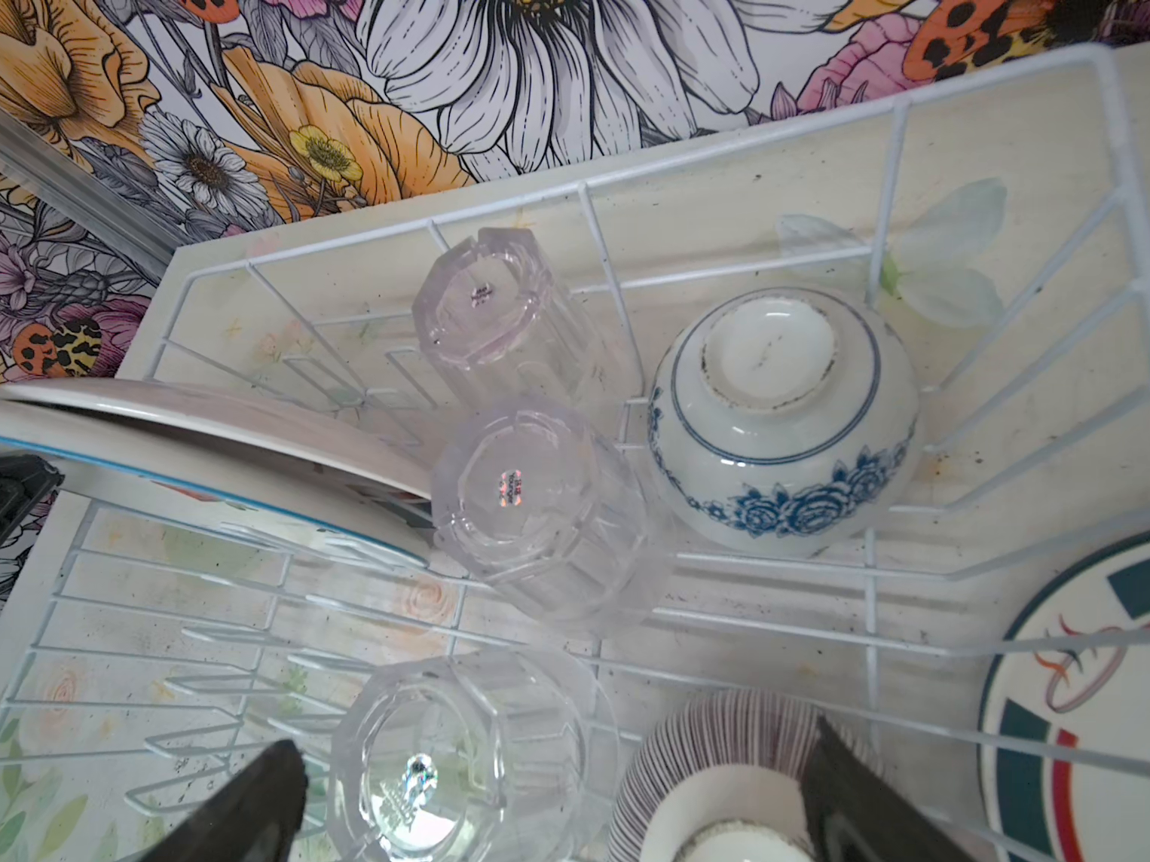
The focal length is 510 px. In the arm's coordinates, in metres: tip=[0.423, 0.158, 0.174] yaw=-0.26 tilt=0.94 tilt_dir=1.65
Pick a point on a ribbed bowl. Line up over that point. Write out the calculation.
Ribbed bowl: pixel (726, 799)
Spot straight below the gripper: (697, 731)
Gap right in the picture ~ 0.021 m
Gap up in the picture ~ -0.015 m
Picture right, in the arm's axes = (cos(yaw), sin(yaw)) = (cos(-0.26), sin(-0.26)) = (0.966, -0.257)
Picture up, in the arm's axes = (-sin(yaw), cos(yaw)) = (0.257, 0.966)
Move = gap right * picture right + gap up * picture up = 0.021 * (0.966, -0.257) + (-0.015) * (0.257, 0.966) = (0.016, -0.020) m
New position = tip + move = (0.423, 0.158) + (0.016, -0.020) = (0.439, 0.138) m
Distance to move = sqrt(0.016**2 + (-0.020)**2) = 0.026 m
Already lined up (within 0.02 m)? 0.026 >= 0.02, so no
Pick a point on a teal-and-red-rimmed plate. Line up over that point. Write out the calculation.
Teal-and-red-rimmed plate: pixel (1133, 705)
Spot straight below the gripper: (697, 731)
Gap right in the picture ~ 0.149 m
Gap up in the picture ~ 0.009 m
Picture right, in the arm's axes = (cos(yaw), sin(yaw)) = (cos(-0.26), sin(-0.26)) = (0.966, -0.257)
Picture up, in the arm's axes = (-sin(yaw), cos(yaw)) = (0.257, 0.966)
Move = gap right * picture right + gap up * picture up = 0.149 * (0.966, -0.257) + 0.009 * (0.257, 0.966) = (0.146, -0.030) m
New position = tip + move = (0.423, 0.158) + (0.146, -0.030) = (0.569, 0.128) m
Distance to move = sqrt(0.146**2 + (-0.030)**2) = 0.149 m
Already lined up (within 0.02 m)? 0.149 >= 0.02, so no
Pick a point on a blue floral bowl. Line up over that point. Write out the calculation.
Blue floral bowl: pixel (781, 423)
Spot straight below the gripper: (697, 731)
Gap right in the picture ~ 0.055 m
Gap up in the picture ~ 0.096 m
Picture right, in the arm's axes = (cos(yaw), sin(yaw)) = (cos(-0.26), sin(-0.26)) = (0.966, -0.257)
Picture up, in the arm's axes = (-sin(yaw), cos(yaw)) = (0.257, 0.966)
Move = gap right * picture right + gap up * picture up = 0.055 * (0.966, -0.257) + 0.096 * (0.257, 0.966) = (0.078, 0.079) m
New position = tip + move = (0.423, 0.158) + (0.078, 0.079) = (0.501, 0.237) m
Distance to move = sqrt(0.078**2 + 0.079**2) = 0.111 m
Already lined up (within 0.02 m)? 0.111 >= 0.02, so no
